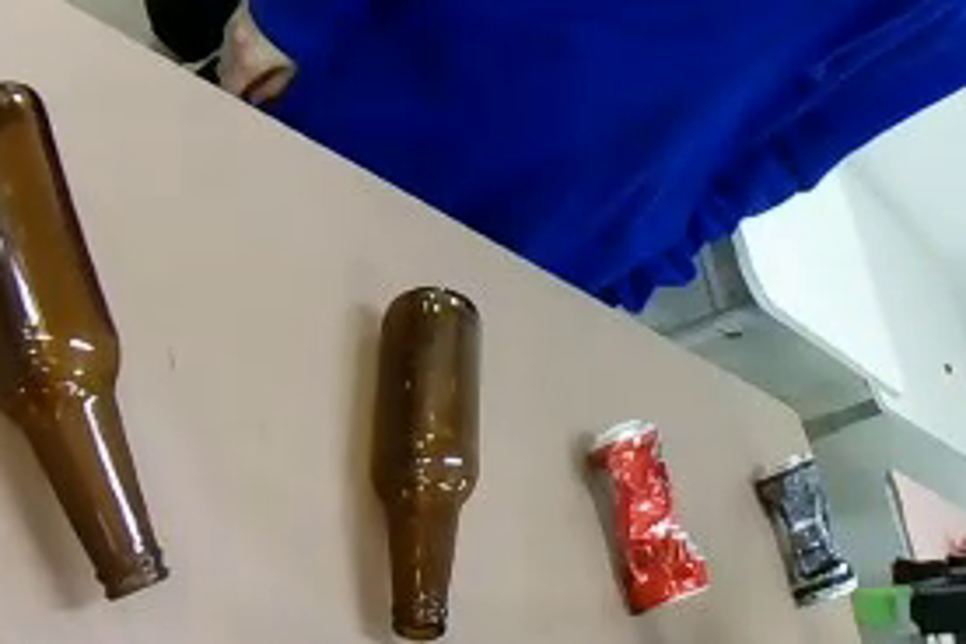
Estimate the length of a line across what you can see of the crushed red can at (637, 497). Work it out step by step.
Physical span ≈ 11.9 cm
Edges: (615, 429), (671, 599)
Apparent span = √((671 − 615)² + (599 − 429)²) = 179 px
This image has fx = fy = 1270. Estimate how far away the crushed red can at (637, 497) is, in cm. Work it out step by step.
Distance from the camera = focal length × physical span ÷ apparent span = 1270 × 11.9 ÷ 179 = 84.4 cm
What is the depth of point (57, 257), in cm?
42.8
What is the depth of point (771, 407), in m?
1.256
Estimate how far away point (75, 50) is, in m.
0.531
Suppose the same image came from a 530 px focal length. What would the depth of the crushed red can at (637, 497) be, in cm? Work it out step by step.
Distance from the camera = focal length × physical span ÷ apparent span = 530 × 11.9 ÷ 179 = 35.2 cm
